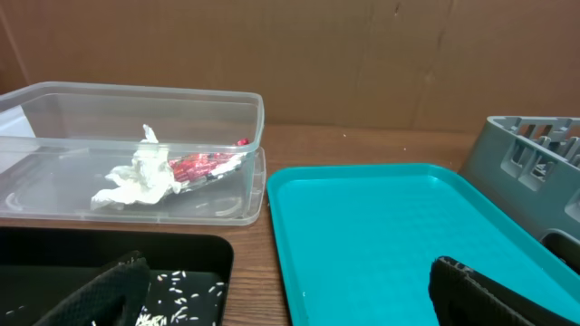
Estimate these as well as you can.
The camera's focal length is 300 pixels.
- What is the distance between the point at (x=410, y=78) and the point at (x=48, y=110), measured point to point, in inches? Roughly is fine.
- About 24 in.
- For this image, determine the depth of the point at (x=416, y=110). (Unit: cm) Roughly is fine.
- About 62 cm.
